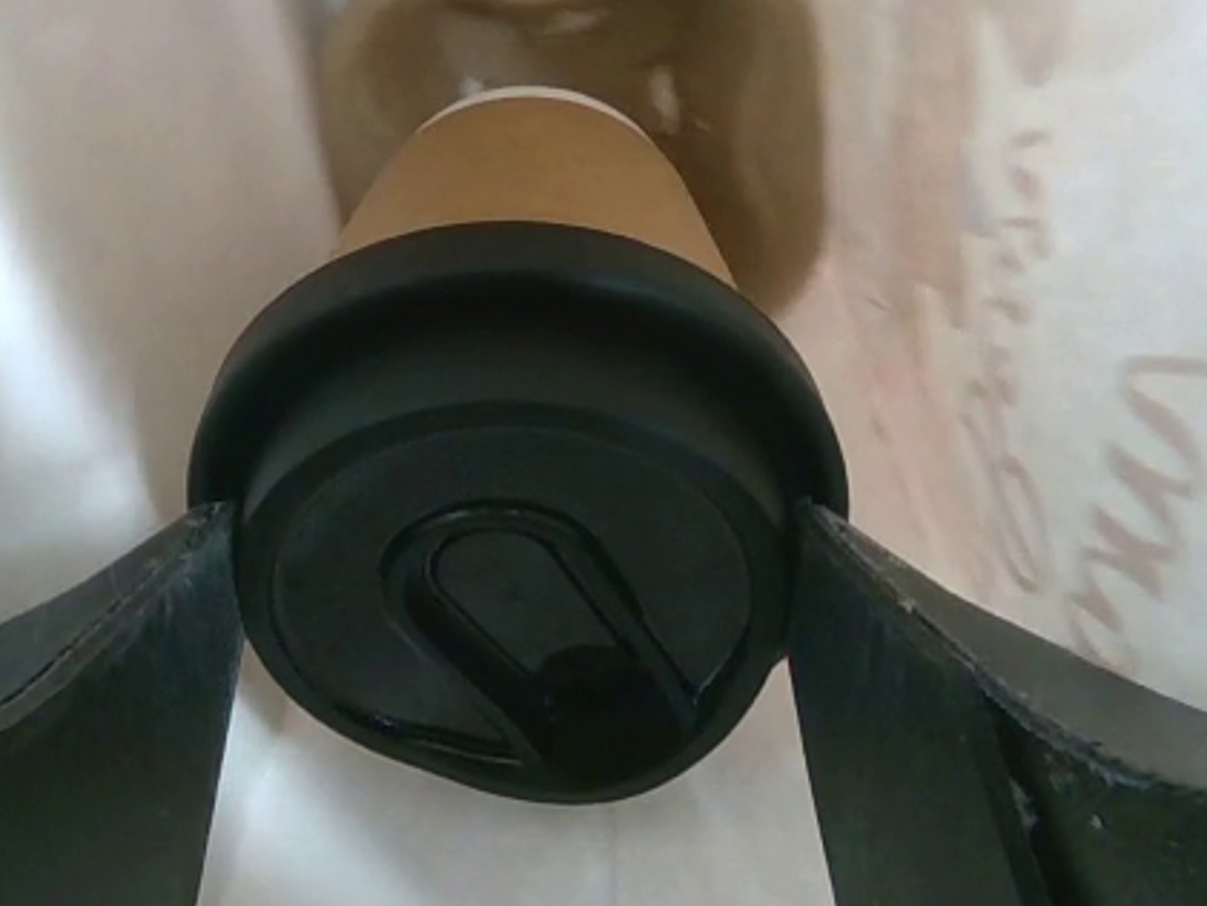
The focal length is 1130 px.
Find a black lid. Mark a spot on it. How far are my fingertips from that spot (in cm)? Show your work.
Where the fingertips would meet: at (514, 517), depth ≈ 14.9 cm
Black lid: at (511, 451), depth ≈ 12.2 cm
Forward = object depth − fingertip depth = 12.2 − 14.9 = -2.7 cm
Right of the fingertips ≈ 0.0 cm
Down from the fingertips ≈ -1.0 cm
Total distance = √(forward² + right² + down²) = √((-2.7)² + 0.0² + (-1.0)²) = 2.9 cm
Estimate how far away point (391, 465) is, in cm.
12.4
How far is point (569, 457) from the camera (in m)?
0.123
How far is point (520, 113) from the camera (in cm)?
18.6
